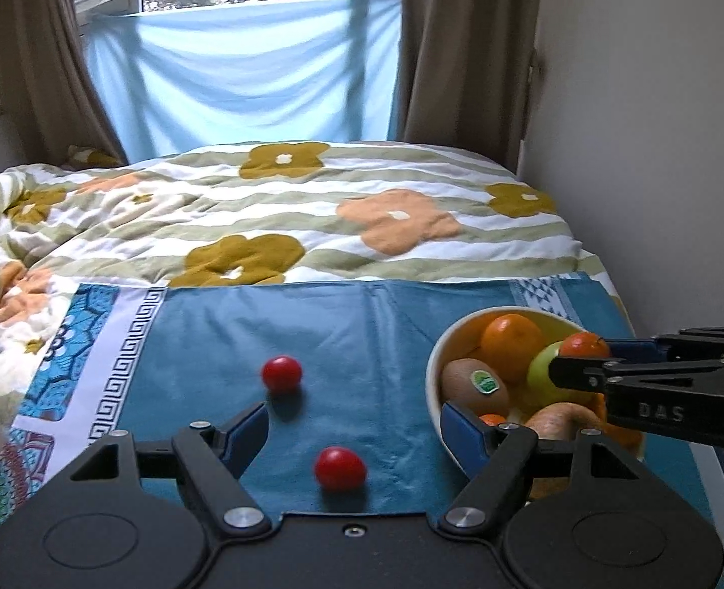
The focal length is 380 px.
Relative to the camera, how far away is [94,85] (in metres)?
1.09

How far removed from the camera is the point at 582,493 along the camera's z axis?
6.0 cm

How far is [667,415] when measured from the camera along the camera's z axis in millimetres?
101

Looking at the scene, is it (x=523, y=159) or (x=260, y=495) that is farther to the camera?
(x=523, y=159)

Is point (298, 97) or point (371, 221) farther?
point (298, 97)

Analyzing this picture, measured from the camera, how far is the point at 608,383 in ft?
0.45

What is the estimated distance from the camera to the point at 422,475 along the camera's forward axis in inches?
9.56

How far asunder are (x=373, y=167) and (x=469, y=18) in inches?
28.93

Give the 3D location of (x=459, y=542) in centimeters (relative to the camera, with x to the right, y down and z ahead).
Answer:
(1.7, 4.2, 5.3)

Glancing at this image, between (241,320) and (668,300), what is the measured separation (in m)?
0.96

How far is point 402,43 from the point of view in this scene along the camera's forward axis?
1197 mm

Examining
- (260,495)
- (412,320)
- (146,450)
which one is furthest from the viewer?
(412,320)

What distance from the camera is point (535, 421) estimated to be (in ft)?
0.71

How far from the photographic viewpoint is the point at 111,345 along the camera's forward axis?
0.32 m

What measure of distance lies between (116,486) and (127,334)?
33.2 cm

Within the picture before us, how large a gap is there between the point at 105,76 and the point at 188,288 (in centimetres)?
150.1

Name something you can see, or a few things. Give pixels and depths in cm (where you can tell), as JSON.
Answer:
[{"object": "bowl", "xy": [435, 363], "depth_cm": 28.2}, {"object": "wall", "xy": [664, 151]}, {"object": "blue cloth", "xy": [336, 338], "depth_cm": 34.3}, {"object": "flowered quilt", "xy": [311, 217], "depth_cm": 86.3}, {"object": "kiwi", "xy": [472, 386], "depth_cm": 25.7}]

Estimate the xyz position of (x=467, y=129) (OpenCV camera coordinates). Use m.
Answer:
(0.429, -0.675, 1.387)
